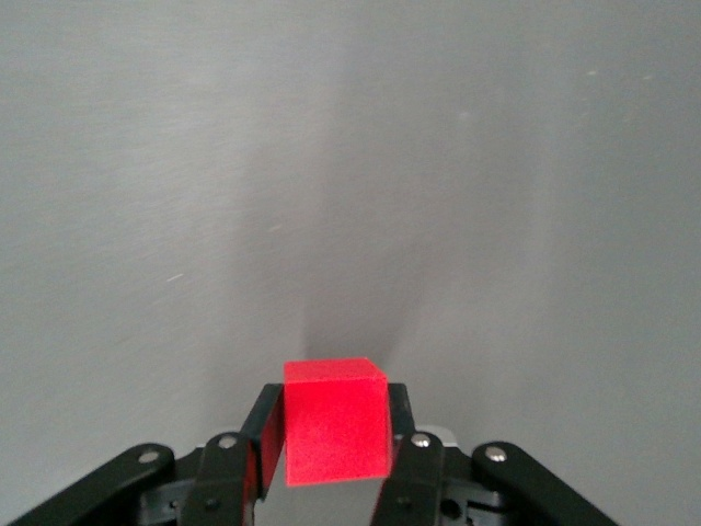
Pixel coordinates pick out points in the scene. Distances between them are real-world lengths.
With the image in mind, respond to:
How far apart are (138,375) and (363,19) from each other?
0.199 meters

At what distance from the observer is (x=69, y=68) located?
0.182 meters

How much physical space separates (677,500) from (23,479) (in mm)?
324

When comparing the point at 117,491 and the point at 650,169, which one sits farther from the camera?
the point at 650,169

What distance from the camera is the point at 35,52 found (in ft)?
0.589

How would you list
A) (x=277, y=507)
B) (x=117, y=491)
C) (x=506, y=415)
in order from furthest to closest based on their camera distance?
(x=506, y=415)
(x=277, y=507)
(x=117, y=491)

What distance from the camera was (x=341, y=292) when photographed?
202mm

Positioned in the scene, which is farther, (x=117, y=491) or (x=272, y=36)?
(x=272, y=36)

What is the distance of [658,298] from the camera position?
23.8 cm

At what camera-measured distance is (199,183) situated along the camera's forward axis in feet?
0.627

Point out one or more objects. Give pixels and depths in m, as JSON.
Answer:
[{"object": "red cube", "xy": [335, 422], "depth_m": 0.149}]

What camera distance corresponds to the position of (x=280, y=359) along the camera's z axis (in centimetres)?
19.5

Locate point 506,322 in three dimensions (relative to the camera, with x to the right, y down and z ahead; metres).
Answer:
(0.079, 0.030, 0.219)

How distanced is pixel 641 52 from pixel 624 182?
0.078m

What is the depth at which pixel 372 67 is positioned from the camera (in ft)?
0.689

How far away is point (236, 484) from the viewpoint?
9.3 centimetres

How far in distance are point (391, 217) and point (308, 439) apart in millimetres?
110

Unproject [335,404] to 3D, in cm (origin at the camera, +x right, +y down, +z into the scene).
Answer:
(-0.6, 4.9, 14.9)
